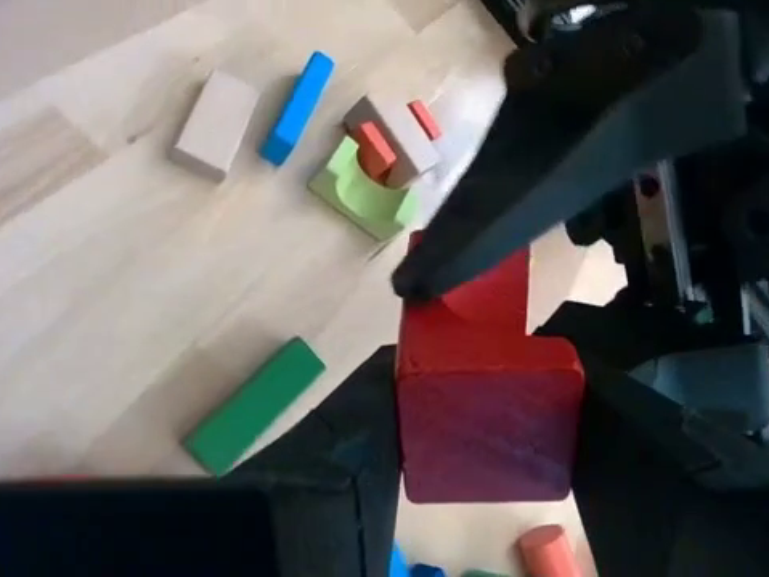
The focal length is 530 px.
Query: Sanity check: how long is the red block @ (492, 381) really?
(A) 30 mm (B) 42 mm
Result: (B) 42 mm
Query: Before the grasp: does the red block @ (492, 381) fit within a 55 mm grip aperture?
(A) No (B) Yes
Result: (B) Yes
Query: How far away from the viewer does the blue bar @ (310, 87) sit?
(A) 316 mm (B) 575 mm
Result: (A) 316 mm
